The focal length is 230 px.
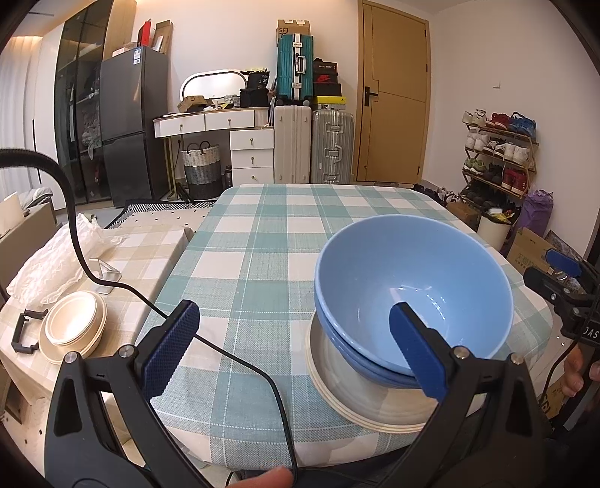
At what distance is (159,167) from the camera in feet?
5.62

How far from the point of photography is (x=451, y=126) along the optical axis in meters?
1.77

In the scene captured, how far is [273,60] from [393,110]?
1.32 m

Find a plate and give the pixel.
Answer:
(73, 330)

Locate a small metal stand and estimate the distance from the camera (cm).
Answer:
[107,276], 40.8 cm

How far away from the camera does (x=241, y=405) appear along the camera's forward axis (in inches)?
6.48

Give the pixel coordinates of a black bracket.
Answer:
(18, 333)

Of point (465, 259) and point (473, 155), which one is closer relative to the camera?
point (465, 259)

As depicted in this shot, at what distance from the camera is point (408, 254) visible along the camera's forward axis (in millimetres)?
212

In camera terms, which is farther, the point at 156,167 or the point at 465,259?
the point at 156,167

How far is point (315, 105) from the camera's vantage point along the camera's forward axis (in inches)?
63.87

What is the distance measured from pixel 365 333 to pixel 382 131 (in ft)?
7.99

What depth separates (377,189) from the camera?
0.71 metres

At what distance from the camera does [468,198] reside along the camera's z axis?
1498 millimetres

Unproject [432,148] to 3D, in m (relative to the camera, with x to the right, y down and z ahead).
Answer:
(1.583, -0.997, 2.154)

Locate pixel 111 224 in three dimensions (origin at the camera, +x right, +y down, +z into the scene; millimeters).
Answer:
(-1417, -87, 1387)

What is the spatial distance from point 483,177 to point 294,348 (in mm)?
1934

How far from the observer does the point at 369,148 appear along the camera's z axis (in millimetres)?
2201

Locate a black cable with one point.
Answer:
(240,360)

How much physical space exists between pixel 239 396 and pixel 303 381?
2.54 inches

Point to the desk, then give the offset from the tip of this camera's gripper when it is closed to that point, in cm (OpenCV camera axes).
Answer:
[263, 240], offset (-5.6, -2.5, 29.3)

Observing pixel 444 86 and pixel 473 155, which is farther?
pixel 444 86
